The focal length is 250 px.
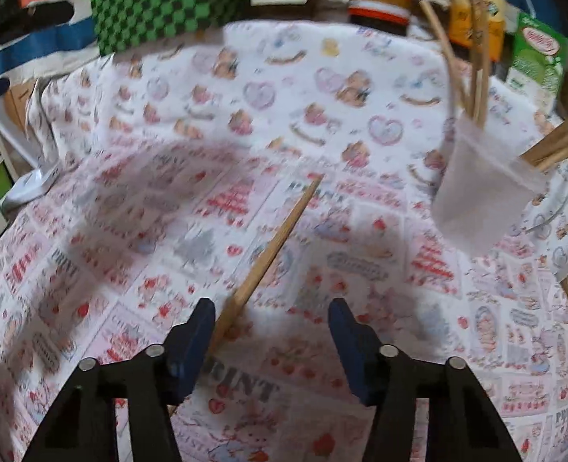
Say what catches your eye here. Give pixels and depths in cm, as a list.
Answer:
- translucent plastic cup (480, 193): 14.0 cm
- printed tablecloth (392, 328): 13.4 cm

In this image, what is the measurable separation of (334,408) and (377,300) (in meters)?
0.074

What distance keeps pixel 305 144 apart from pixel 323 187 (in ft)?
0.209

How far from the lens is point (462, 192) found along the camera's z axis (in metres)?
0.157

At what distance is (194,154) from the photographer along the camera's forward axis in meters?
0.263

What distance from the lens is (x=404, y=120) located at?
20.0 cm

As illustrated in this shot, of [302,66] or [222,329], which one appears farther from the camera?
[302,66]

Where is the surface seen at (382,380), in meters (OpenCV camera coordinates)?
(0.032, 0.047, 0.063)

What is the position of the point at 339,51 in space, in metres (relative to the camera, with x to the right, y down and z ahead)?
(0.051, -0.160, 0.172)

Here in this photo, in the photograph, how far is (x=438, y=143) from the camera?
7.95 inches

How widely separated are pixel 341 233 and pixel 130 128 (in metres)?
0.336

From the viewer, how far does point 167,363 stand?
65mm

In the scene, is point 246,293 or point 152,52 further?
point 152,52

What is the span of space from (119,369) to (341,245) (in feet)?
0.520

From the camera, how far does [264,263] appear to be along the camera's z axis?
16.4 centimetres

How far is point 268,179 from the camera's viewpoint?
0.231 meters

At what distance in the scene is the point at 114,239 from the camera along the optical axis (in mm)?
172

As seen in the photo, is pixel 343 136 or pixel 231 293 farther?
pixel 343 136
